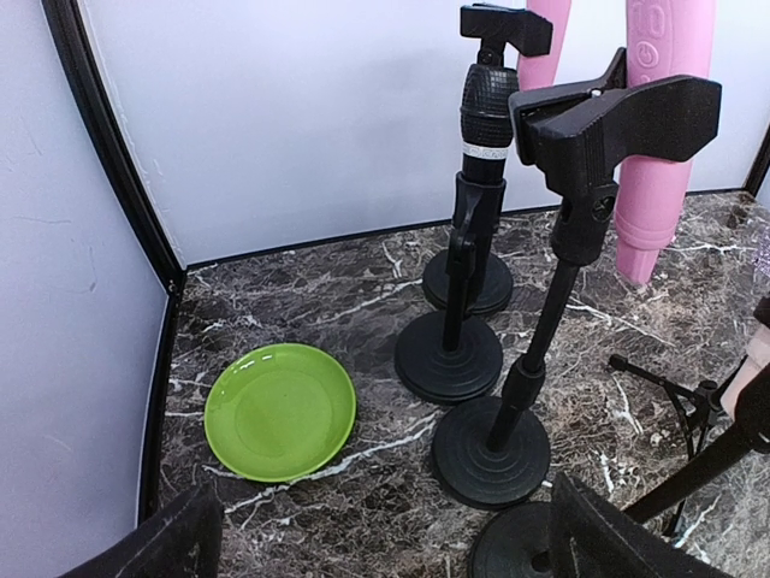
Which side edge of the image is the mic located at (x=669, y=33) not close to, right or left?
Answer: Left
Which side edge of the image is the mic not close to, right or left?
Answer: Left
